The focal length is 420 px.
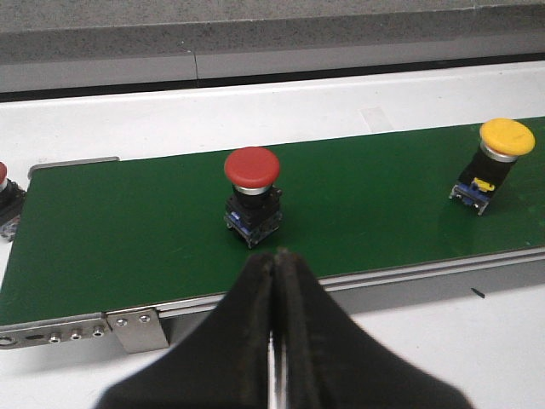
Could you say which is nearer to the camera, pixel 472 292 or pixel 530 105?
pixel 472 292

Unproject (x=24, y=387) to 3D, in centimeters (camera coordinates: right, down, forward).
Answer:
(-19.0, 15.4, 32.1)

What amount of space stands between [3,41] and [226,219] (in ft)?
1.209

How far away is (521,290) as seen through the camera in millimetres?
384

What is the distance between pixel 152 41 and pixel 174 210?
0.864ft

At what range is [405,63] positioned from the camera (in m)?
0.611

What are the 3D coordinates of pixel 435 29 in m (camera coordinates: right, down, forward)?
(0.214, -0.206, 0.556)

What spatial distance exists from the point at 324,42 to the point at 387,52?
0.104 m

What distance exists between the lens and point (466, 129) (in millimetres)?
424

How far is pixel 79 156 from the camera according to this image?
48.3 cm

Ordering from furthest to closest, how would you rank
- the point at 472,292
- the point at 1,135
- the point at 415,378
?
the point at 1,135, the point at 472,292, the point at 415,378

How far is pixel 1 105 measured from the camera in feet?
1.762

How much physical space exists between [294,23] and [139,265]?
357 millimetres

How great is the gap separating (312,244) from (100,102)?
14.55 inches

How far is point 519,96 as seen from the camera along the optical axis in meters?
0.581

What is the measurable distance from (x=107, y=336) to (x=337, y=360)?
1.083 ft

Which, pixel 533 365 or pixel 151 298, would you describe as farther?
pixel 533 365

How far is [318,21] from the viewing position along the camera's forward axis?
1.720 feet

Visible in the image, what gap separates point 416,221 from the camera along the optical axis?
0.346 metres

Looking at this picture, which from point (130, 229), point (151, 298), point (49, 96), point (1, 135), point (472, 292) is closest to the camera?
point (151, 298)

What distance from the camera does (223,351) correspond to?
0.231 ft

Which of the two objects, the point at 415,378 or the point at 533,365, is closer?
the point at 415,378

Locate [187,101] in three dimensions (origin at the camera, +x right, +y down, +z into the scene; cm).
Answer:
(-11.3, -11.1, 55.5)
